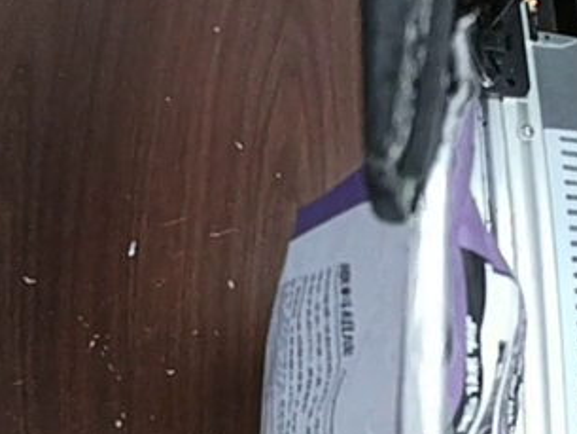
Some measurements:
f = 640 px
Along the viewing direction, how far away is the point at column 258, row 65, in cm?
That's 42.4 cm.
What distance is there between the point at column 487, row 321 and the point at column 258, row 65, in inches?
Close to 12.8 in.
